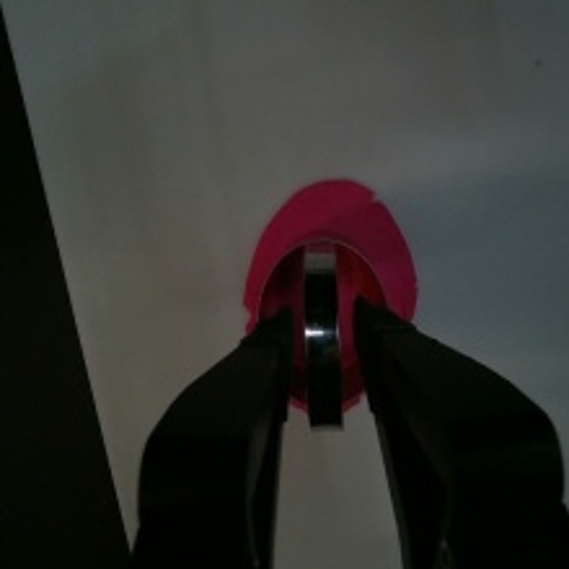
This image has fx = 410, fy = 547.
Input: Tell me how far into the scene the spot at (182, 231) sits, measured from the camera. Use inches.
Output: The camera is 8.6 in from the spot at (182, 231).
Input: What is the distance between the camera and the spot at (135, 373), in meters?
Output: Close to 0.230 m.
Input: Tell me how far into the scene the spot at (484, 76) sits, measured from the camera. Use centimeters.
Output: 20.0 cm or so.
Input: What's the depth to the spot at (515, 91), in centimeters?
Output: I'd estimate 20.0 cm.
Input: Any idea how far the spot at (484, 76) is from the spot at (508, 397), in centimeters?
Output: Somewhere around 16.6 cm.
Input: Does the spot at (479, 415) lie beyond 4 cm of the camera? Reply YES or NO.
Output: YES
